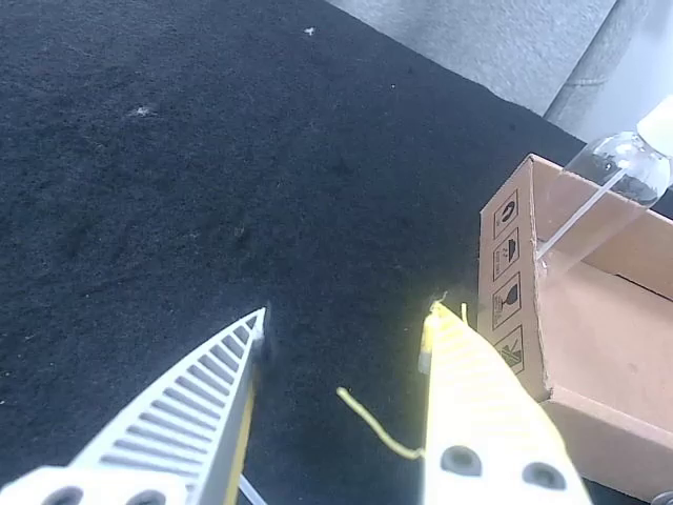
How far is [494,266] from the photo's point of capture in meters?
0.280

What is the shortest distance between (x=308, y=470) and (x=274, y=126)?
218mm

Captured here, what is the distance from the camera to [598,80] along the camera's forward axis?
58.3cm

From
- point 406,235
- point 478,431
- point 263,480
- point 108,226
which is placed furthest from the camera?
point 406,235

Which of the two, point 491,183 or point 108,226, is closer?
point 108,226

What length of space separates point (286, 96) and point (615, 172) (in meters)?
0.219

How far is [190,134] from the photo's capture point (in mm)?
294

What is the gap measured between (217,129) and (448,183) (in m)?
0.165

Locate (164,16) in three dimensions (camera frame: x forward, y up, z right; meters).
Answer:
(0.361, 0.174, -0.121)

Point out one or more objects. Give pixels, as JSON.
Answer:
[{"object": "box", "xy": [514, 285]}]

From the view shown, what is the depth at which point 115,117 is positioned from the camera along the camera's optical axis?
0.282 m

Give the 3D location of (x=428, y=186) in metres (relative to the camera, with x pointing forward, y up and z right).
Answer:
(0.335, 0.043, 0.073)

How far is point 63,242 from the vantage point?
222mm

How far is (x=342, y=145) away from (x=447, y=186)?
0.081 metres

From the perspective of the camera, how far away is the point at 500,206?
31.2cm

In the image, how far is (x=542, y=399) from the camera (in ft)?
0.615

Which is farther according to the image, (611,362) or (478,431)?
(611,362)

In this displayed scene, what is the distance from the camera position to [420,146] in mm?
363
